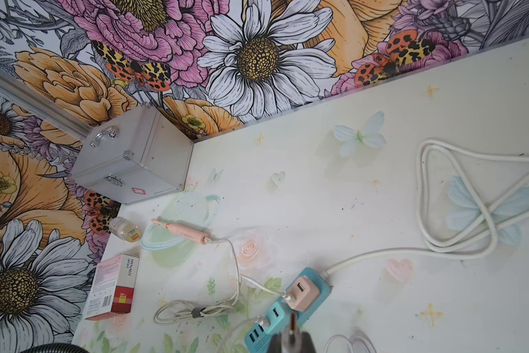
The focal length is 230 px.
Width of the small charging plug seen at (x=303, y=290) please. Answer in m. Return JSON.
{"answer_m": 0.044}
Which is closest to the camera between the small charging plug seen at (x=303, y=290) and the teal power strip seen at (x=257, y=337)? Return JSON.
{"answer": "small charging plug"}
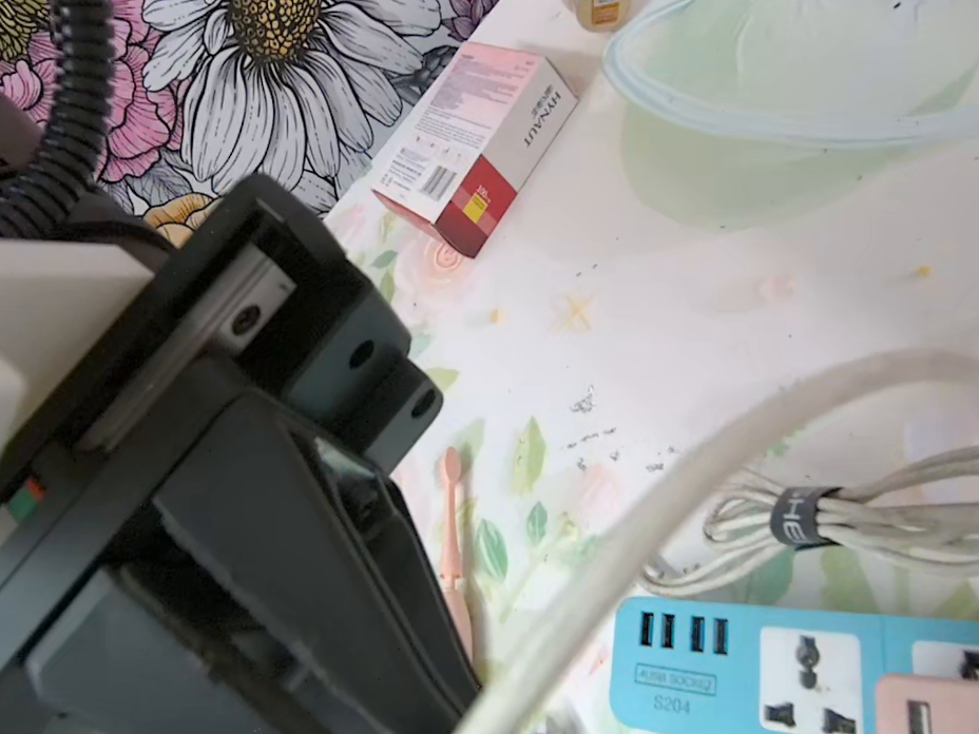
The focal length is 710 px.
Width of the box seen at (x=488, y=117) please. Answer in m. Return JSON.
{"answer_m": 0.135}
Which is closest to the camera between the box seen at (x=488, y=117) and the blue power strip seen at (x=706, y=662)? Return JSON.
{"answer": "blue power strip"}
